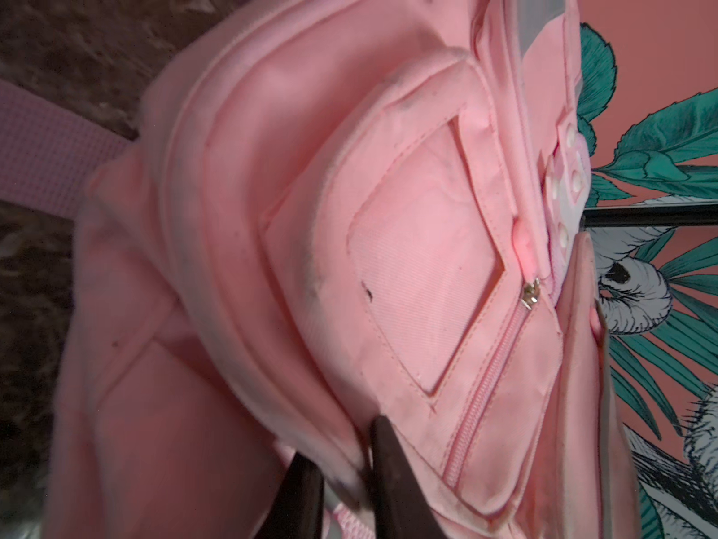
- closer one (pixel column 540, row 144, pixel column 316, row 355): pixel column 316, row 355
- estimated depth of pixel column 85, row 91: 3.0 inches
- direct distance pixel column 521, row 139–pixel column 540, row 144: 2.0 inches
